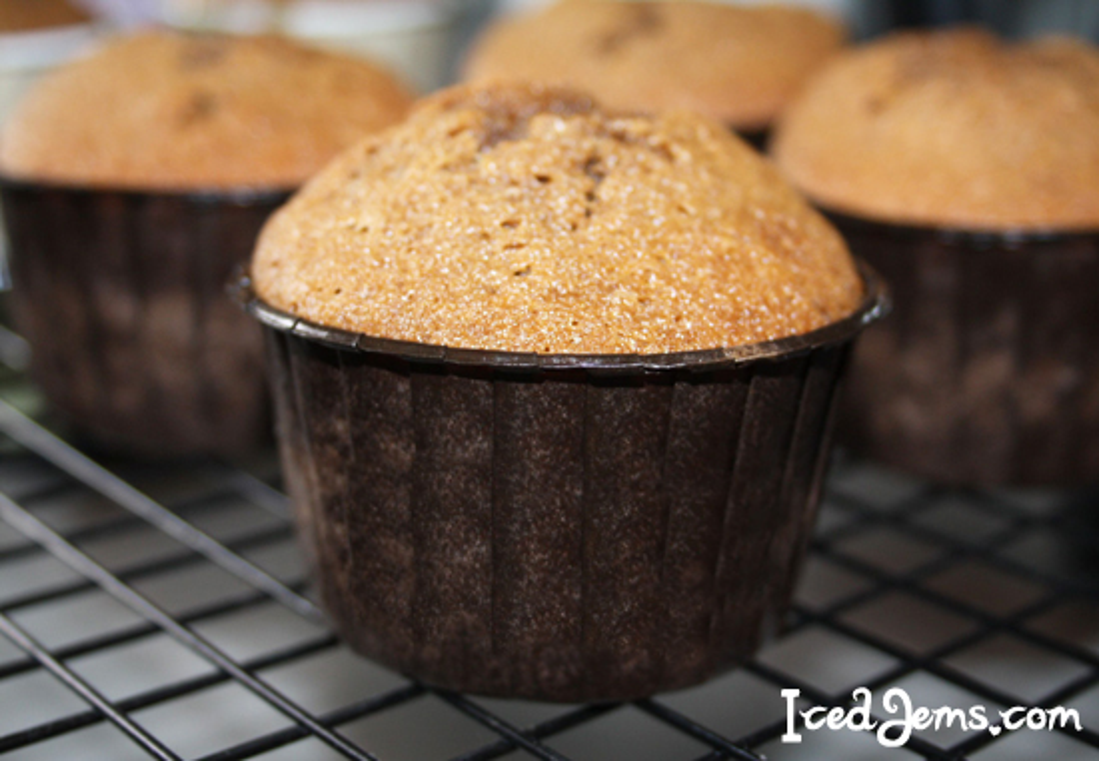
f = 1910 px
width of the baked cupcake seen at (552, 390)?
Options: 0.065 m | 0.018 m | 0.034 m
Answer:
0.065 m
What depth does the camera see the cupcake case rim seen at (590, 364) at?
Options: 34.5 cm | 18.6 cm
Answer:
18.6 cm
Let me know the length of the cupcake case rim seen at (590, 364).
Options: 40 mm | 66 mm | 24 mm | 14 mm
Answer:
66 mm
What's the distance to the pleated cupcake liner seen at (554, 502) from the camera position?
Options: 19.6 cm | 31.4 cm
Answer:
19.6 cm
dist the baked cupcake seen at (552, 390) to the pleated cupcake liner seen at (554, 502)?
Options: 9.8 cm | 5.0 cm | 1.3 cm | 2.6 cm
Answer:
1.3 cm
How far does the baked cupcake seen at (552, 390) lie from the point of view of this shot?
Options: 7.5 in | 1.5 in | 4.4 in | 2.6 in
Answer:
7.5 in
